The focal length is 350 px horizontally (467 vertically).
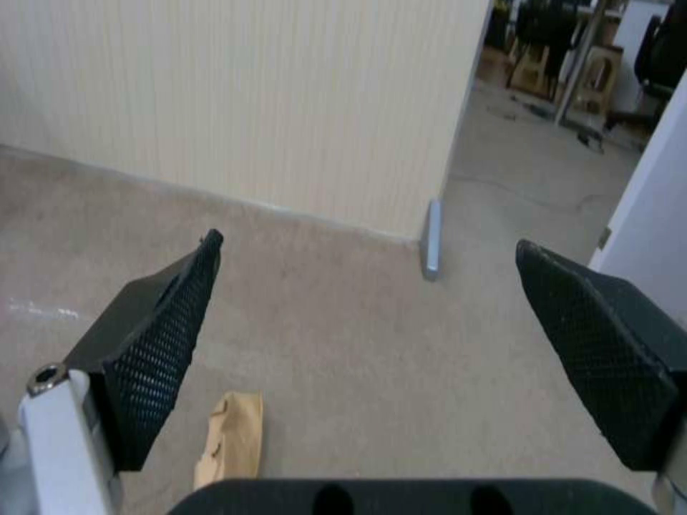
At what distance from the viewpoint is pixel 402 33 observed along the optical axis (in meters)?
0.813

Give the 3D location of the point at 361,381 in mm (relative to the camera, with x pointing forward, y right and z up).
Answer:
(638, 29, -167)

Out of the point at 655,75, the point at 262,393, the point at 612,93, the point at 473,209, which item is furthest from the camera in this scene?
the point at 612,93

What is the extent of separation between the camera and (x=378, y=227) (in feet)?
3.288

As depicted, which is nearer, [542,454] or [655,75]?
[542,454]

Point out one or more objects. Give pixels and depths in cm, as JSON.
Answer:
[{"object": "brown paper bag", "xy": [232, 437], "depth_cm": 46.4}]

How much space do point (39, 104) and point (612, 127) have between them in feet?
12.584

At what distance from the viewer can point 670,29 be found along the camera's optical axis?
269.1cm

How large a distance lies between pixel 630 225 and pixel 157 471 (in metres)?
1.016

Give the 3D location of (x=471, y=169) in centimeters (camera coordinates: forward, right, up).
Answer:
(158.7, 57.2, 30.7)

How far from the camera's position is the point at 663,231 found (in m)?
0.830

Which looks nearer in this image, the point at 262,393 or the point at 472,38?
the point at 262,393

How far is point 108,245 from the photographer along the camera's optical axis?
74.7cm

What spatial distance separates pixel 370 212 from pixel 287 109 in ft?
0.996

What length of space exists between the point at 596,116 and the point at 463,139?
7.526ft

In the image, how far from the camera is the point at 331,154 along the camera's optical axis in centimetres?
92.2

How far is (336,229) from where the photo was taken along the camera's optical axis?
0.980 metres

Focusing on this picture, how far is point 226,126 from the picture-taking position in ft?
2.930
